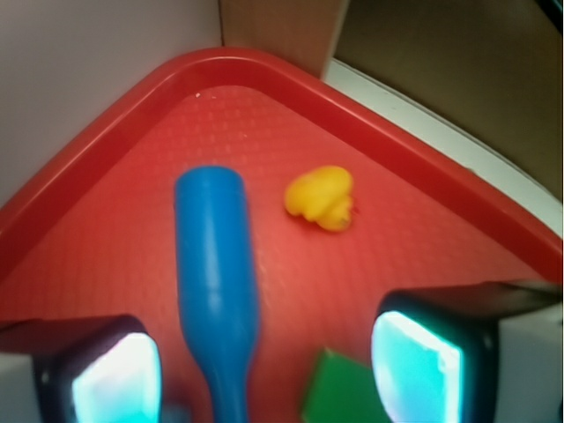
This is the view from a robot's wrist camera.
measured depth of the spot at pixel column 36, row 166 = 14 centimetres
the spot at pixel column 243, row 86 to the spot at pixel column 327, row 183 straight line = 9 centimetres
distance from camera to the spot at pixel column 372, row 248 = 15 centimetres
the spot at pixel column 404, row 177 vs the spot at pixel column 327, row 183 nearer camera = the spot at pixel column 327, row 183
